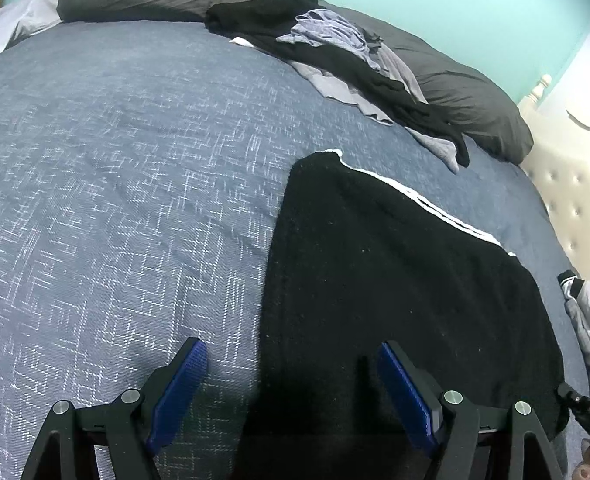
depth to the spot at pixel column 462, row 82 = 67.9 centimeters
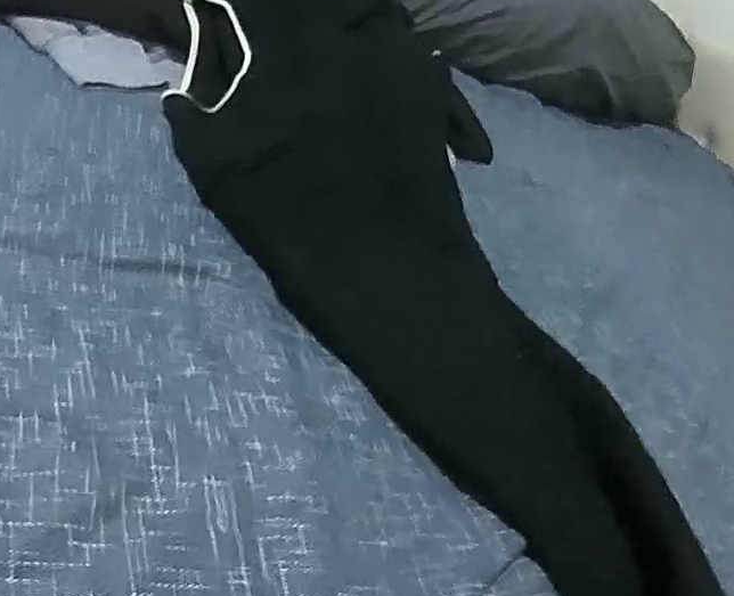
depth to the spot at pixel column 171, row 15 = 55.1 centimeters
